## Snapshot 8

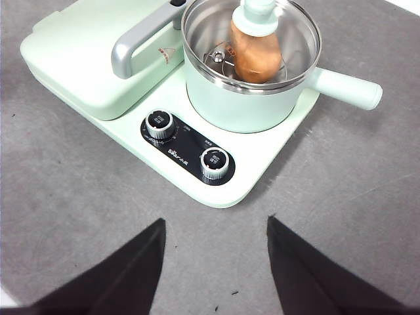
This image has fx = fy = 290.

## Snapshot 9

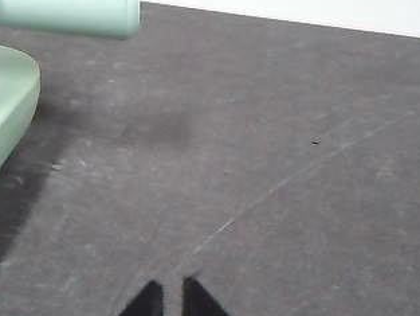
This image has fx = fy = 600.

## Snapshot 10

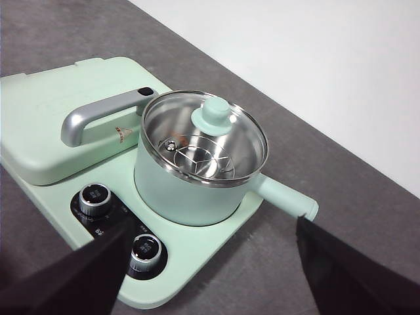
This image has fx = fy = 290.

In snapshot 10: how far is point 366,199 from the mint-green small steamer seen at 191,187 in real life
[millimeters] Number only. 428
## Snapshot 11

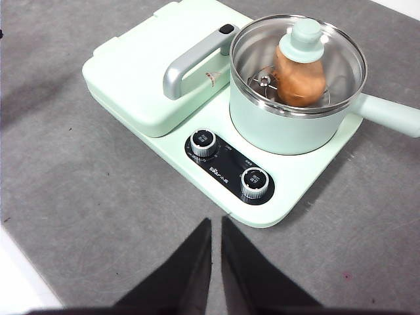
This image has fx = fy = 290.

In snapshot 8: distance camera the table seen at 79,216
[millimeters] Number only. 376
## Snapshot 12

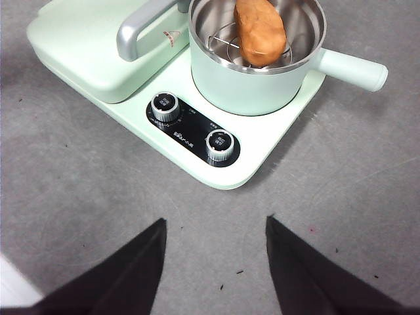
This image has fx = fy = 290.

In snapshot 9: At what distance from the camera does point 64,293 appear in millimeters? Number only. 295
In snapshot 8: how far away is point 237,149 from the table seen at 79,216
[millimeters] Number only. 217
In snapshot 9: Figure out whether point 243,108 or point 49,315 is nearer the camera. point 49,315
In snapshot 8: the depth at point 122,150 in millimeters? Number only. 421
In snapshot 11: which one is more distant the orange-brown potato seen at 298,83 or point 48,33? point 48,33
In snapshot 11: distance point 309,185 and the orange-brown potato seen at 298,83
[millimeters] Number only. 124
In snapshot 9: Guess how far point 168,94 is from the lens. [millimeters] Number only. 504
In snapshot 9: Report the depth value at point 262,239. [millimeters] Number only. 354
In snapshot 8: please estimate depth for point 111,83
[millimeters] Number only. 359
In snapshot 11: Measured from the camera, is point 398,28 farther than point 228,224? Yes
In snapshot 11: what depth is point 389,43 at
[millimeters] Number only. 570
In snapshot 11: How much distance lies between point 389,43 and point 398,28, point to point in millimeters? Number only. 57
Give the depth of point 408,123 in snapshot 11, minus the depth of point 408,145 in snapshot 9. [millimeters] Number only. -143
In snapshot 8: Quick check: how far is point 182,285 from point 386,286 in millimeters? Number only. 246
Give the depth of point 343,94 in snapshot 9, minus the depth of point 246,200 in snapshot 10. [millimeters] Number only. 131
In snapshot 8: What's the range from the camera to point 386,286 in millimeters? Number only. 358
